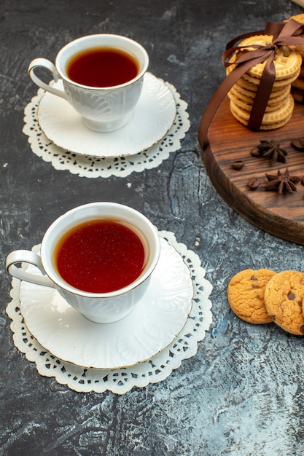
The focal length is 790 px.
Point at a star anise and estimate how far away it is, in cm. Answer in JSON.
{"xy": [282, 182], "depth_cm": 71.7}
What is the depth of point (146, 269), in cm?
59.6
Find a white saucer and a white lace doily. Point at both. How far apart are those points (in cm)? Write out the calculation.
White saucer: pixel (114, 335), depth ≈ 62.0 cm
White lace doily: pixel (132, 372), depth ≈ 62.4 cm
Gap in the image plane ≈ 3.3 cm
Depth gap = 62.4 − 62.0 = 0.4 cm
Total distance = √(gap in the image plane² + depth gap²) = √(3.3² + 0.4²) = 3.3 cm
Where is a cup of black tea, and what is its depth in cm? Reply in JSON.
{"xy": [94, 258], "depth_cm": 61.2}
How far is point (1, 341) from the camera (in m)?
0.641
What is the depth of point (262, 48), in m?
0.731
